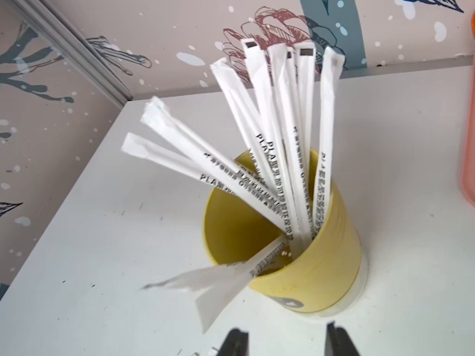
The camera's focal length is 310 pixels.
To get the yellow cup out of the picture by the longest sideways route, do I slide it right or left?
left
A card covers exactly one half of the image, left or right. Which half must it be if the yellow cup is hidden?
right
